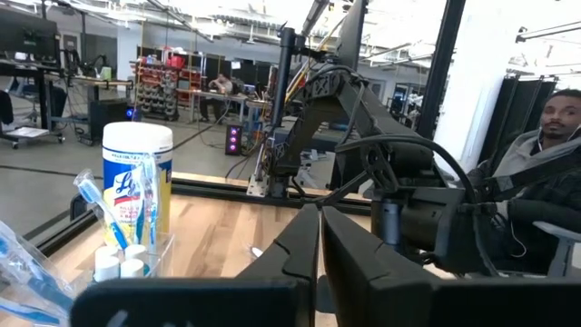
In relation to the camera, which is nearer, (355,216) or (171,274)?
(171,274)

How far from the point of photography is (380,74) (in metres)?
4.46

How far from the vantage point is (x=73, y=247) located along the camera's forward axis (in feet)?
1.61

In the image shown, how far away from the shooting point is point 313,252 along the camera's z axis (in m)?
0.07

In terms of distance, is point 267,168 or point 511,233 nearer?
point 267,168

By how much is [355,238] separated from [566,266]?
1820mm

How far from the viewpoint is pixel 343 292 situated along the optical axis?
0.08 meters

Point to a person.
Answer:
[554, 173]

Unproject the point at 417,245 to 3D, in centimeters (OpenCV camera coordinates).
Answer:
(13.1, 8.4, 30.8)

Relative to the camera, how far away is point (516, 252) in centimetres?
138.4

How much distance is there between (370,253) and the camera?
6.8cm

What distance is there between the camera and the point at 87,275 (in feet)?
1.41

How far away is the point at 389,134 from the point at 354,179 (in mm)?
487

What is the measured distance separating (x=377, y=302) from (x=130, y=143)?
480mm

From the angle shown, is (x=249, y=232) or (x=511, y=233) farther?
(x=511, y=233)

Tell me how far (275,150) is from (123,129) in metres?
0.38

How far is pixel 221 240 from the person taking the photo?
1.921 ft

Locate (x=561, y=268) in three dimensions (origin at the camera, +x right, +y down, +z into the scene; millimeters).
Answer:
(1238, 471, 1342)
